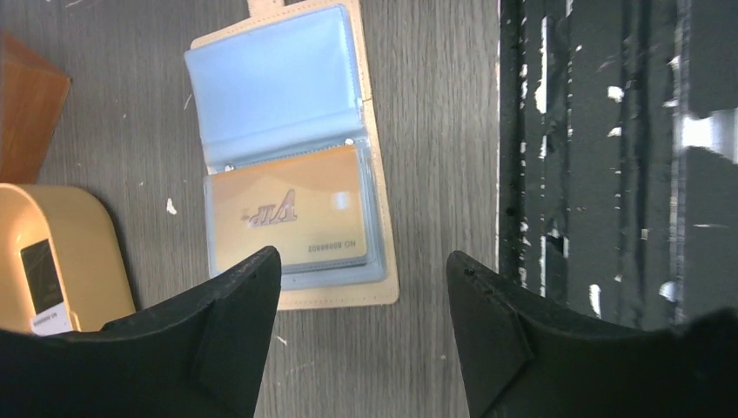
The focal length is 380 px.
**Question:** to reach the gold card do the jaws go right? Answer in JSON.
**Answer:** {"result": false}

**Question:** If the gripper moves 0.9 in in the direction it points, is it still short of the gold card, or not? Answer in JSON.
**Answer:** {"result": true}

